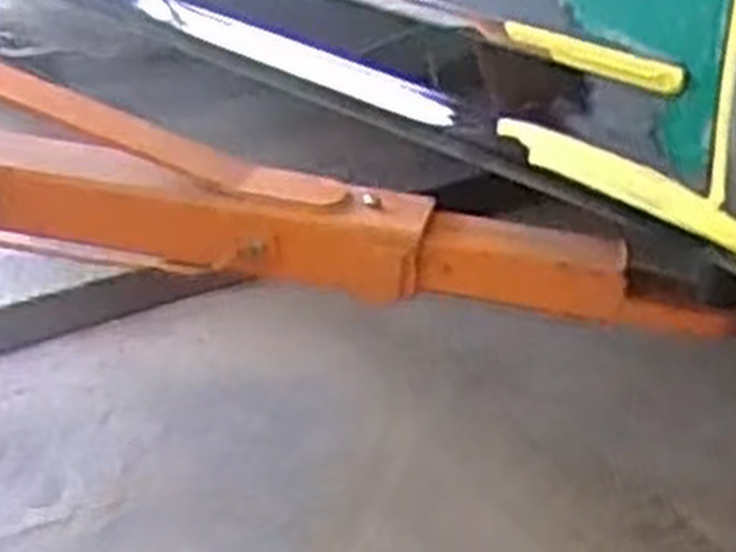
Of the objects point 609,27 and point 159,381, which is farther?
point 159,381

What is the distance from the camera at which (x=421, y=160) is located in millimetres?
1579

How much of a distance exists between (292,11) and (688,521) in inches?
25.35

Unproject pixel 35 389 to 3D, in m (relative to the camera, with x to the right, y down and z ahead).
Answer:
(-0.360, 0.123, 1.304)

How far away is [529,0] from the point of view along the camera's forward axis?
96.6 cm

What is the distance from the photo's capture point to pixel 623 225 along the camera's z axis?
106.4cm

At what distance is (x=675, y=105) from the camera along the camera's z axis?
91.1 cm

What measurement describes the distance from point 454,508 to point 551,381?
257 millimetres

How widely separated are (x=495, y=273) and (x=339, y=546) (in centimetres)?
31.1

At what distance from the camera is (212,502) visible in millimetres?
1210

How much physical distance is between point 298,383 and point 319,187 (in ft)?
1.08

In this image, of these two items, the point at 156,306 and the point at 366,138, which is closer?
the point at 156,306

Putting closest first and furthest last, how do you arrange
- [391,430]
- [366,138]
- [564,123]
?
1. [564,123]
2. [391,430]
3. [366,138]

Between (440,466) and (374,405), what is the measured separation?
0.353 feet

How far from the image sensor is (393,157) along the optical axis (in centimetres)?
160.8

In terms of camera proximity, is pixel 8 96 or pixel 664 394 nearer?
pixel 8 96

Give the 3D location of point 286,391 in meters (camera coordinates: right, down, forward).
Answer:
(-0.090, 0.127, 1.348)

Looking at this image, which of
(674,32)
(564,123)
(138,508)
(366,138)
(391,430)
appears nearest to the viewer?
(674,32)

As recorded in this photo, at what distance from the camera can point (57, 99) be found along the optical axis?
42.08 inches

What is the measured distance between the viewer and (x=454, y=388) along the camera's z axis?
141.6 centimetres

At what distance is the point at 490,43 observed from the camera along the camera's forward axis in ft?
3.43

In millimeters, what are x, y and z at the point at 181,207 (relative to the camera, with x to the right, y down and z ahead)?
(-166, -60, 1085)

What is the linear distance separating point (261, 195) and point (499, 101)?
22.2cm
